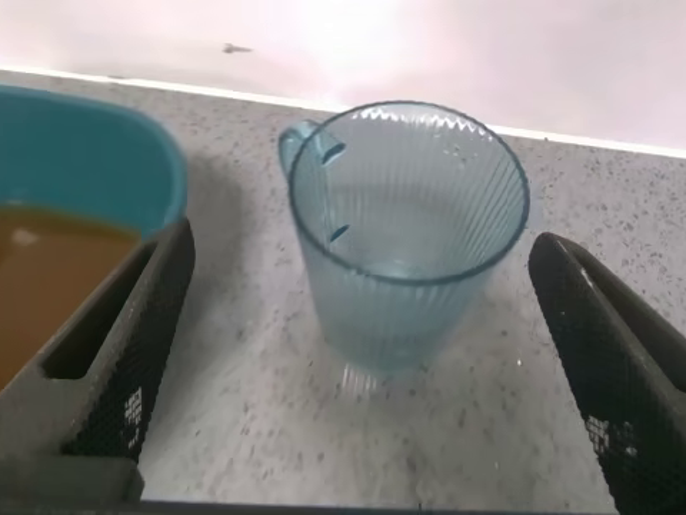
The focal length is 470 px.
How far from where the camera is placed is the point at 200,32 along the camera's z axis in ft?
1.034

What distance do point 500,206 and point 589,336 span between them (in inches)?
3.57

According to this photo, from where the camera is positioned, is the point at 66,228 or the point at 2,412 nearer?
the point at 2,412

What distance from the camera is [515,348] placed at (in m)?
0.246

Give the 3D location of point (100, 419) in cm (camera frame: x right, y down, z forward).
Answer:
(-3.9, 2.6, 7.2)

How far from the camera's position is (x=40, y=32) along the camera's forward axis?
0.339m

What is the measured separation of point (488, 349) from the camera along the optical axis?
0.245 m

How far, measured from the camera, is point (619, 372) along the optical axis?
0.087 m

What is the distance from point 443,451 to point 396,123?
150 mm

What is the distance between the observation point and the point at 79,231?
0.271 metres

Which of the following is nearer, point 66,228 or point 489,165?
point 489,165

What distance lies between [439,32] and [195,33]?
6.50 inches

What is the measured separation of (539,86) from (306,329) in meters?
0.214

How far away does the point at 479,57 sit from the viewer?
295mm

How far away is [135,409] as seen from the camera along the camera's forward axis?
0.274 ft

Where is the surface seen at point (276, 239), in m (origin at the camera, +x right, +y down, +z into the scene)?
(-0.041, -0.011, 0.281)

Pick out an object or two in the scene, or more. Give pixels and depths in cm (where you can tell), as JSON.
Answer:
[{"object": "cup", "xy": [408, 243]}, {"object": "basin", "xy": [25, 145], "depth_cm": 24.9}]
